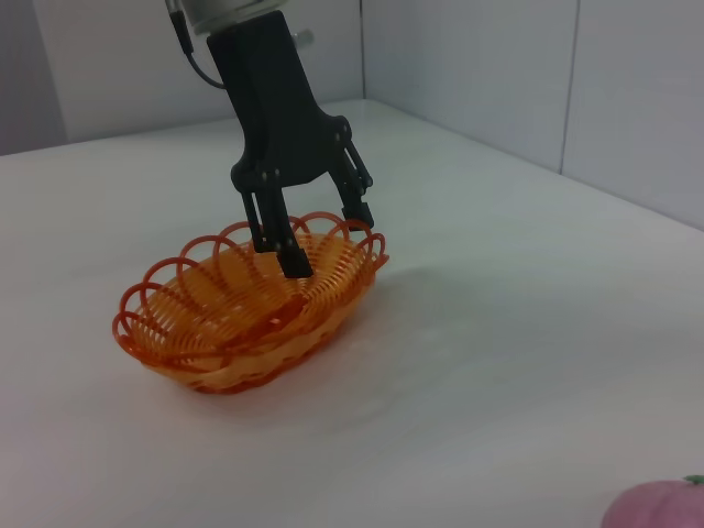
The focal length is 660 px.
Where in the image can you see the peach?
[660, 507]

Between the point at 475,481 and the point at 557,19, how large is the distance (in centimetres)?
43.3

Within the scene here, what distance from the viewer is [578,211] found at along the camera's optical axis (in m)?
0.539

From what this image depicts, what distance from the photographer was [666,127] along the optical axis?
0.499m

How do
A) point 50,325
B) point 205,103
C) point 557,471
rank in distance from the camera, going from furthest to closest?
point 205,103, point 50,325, point 557,471

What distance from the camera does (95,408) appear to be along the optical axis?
34.0 cm

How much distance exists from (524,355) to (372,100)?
62.3cm

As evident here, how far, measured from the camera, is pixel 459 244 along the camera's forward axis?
49.4 centimetres

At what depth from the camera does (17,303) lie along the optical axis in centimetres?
44.3

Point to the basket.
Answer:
(237, 314)

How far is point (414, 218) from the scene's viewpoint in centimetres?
54.3

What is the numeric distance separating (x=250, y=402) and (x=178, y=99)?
58.7 centimetres

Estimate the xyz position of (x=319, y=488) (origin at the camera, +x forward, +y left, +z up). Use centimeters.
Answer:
(28.4, 1.7, -9.5)

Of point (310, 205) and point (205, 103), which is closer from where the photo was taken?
point (310, 205)

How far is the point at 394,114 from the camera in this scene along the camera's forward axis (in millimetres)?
844

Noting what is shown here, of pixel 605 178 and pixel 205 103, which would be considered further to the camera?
pixel 205 103

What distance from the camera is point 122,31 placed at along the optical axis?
77.1 centimetres

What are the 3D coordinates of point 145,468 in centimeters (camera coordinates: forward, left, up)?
(30.0, 9.5, -9.1)

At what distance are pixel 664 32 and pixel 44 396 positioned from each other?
0.466m
